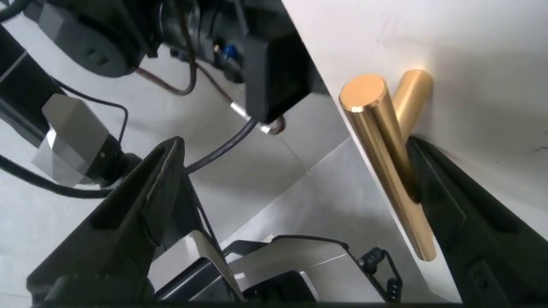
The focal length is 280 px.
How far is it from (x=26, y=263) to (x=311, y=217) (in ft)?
2.604

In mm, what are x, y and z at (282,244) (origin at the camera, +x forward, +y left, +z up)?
(717, -25, -233)

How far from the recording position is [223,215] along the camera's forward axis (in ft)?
3.142

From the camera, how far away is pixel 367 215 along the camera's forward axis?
31.23 inches

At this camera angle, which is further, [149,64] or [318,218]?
[318,218]

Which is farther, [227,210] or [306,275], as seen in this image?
[227,210]

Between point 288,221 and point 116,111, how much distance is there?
0.617 metres

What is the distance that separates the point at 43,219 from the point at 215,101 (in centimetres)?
50.5

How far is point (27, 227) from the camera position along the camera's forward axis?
2.194ft

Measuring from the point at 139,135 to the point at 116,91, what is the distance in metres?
0.119

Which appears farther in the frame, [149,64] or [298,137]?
[298,137]

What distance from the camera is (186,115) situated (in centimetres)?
69.2

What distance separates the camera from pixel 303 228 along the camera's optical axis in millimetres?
912

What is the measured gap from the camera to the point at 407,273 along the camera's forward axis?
674 millimetres

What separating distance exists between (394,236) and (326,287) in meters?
0.257

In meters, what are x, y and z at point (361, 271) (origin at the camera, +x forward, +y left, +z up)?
(0.568, -0.181, -0.241)

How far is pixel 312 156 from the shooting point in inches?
36.53

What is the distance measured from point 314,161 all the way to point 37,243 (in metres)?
0.802

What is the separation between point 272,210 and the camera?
1012mm

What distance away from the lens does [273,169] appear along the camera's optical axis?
0.903 meters

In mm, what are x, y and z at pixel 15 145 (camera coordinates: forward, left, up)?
(570, 529, 15)
